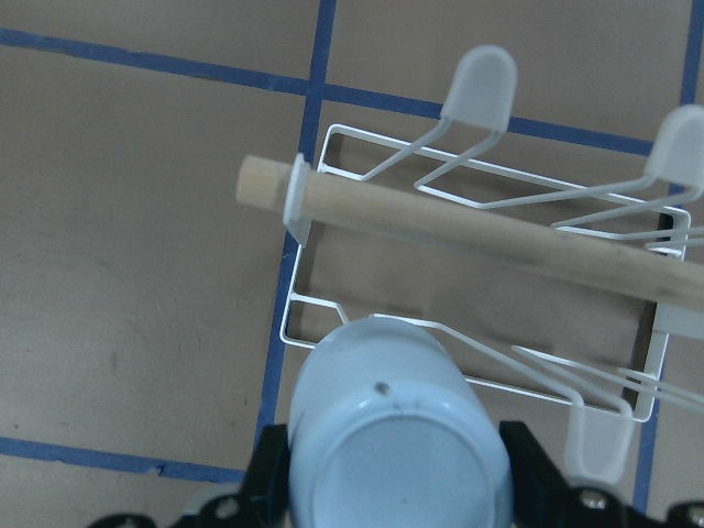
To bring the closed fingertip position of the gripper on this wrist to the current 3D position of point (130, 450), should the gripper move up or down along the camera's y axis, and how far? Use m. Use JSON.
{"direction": "down", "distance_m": 0.052}

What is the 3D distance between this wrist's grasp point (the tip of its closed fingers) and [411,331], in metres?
0.04

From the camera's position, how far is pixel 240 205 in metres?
0.31

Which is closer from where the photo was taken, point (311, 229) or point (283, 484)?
point (283, 484)

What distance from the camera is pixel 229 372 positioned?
305 millimetres

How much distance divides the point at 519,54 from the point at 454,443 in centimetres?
27.1

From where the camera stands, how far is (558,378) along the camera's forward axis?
315 mm

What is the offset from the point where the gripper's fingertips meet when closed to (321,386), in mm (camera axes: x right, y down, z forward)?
(-21, -23, -15)

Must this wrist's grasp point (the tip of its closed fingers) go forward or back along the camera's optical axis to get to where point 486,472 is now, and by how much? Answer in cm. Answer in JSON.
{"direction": "back", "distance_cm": 3.2}

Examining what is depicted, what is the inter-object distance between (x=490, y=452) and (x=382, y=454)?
1.08 inches

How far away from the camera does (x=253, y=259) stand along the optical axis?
1.008 ft

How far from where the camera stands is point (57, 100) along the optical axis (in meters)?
0.30

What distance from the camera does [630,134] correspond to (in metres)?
0.32

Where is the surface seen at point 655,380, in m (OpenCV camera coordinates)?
(0.184, 0.071, 0.313)

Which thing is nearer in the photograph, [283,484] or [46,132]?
[283,484]

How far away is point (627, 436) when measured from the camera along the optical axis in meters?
0.16

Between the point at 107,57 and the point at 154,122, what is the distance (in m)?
0.05

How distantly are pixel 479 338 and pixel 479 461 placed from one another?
0.19 metres

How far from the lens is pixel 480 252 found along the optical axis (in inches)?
5.51

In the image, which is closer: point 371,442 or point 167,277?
point 371,442

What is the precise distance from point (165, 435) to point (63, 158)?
0.572 ft

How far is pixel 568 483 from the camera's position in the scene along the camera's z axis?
115mm

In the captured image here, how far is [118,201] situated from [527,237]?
9.89 inches

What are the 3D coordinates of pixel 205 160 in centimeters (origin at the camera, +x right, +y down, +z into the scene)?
(-8.9, -6.2, 30.7)

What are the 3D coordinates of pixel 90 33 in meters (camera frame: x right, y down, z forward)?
(-0.157, -0.138, 0.304)
